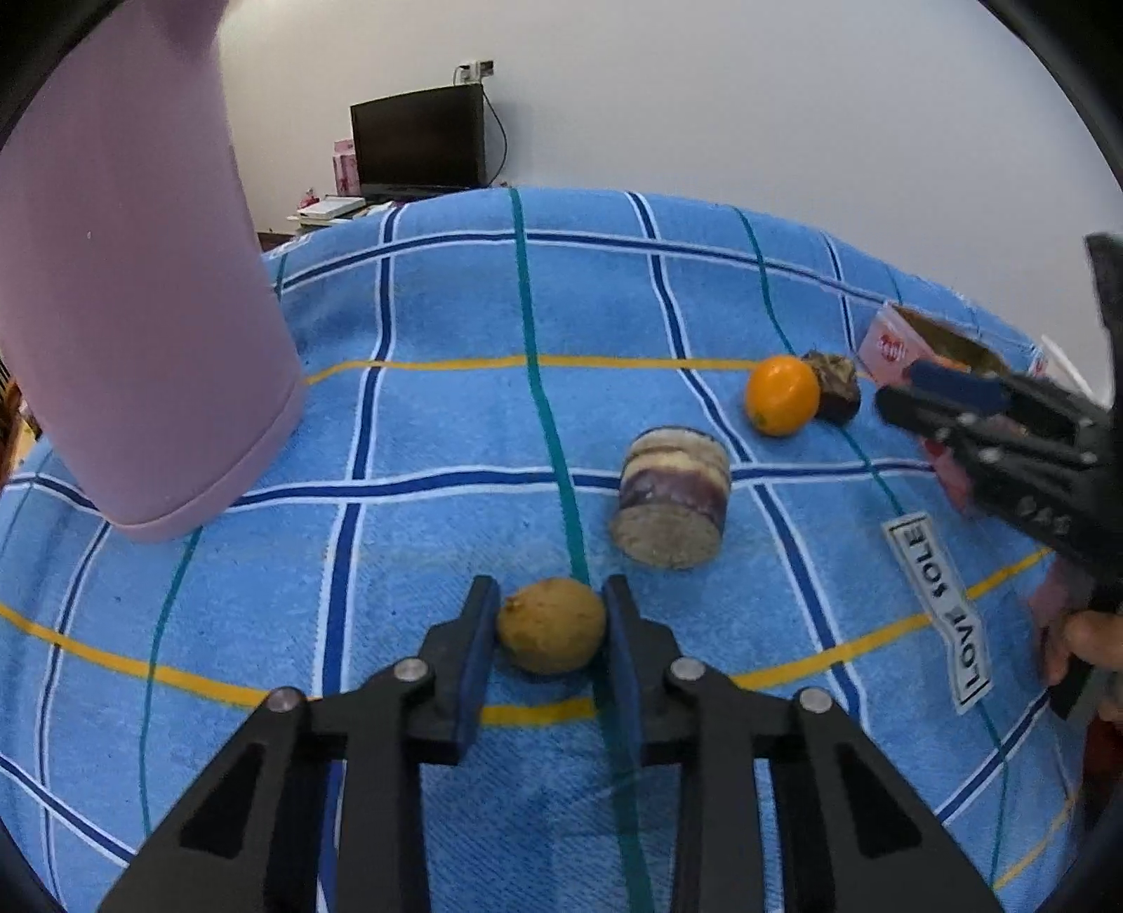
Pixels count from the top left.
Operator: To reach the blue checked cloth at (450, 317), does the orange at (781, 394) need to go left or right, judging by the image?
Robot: left
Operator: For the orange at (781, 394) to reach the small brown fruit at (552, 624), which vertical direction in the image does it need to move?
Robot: down
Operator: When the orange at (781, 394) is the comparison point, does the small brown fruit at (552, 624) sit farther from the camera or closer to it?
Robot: closer
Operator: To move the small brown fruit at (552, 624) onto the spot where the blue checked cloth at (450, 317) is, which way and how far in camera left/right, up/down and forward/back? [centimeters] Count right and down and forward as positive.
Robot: -5, -12, 11
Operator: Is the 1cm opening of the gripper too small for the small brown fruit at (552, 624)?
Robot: yes
